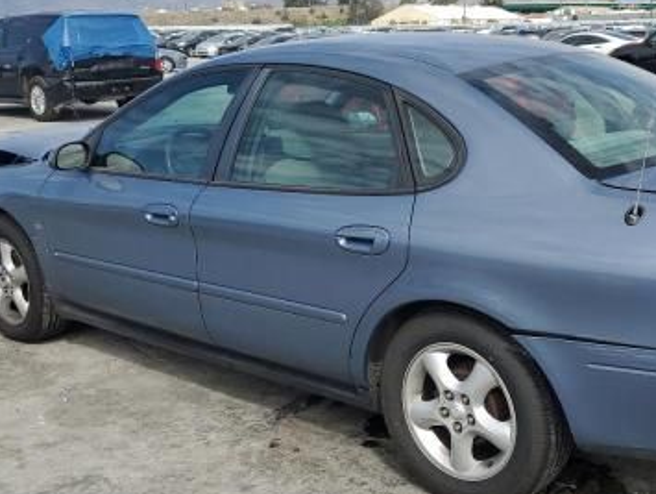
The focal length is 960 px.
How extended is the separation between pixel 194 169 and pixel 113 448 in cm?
118

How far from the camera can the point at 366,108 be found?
3.48 m

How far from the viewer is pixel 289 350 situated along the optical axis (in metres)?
3.69

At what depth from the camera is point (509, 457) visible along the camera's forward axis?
3044 millimetres

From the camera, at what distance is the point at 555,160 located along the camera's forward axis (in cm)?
298

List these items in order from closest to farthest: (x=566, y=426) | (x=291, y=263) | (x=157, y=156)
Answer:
(x=566, y=426)
(x=291, y=263)
(x=157, y=156)

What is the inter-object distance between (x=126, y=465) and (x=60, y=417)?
651 millimetres

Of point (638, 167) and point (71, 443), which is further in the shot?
point (71, 443)

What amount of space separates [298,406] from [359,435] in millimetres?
430

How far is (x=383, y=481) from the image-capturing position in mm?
3482

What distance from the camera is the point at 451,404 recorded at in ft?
10.4

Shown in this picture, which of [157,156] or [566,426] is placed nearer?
[566,426]

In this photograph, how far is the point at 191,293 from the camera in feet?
13.2

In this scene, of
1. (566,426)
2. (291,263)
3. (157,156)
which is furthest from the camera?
(157,156)

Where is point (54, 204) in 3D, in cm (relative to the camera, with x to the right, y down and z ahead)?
(-129, -20, 472)

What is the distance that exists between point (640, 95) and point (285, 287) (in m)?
1.55

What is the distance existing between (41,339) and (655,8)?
197ft

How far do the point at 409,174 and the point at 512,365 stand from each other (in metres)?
0.76

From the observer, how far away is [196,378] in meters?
4.66

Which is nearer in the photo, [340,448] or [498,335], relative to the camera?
[498,335]

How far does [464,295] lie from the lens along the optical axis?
3012mm

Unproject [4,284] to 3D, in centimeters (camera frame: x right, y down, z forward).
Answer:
(-170, 20, 526)

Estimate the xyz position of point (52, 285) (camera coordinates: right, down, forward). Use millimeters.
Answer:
(-1356, 196, 4920)
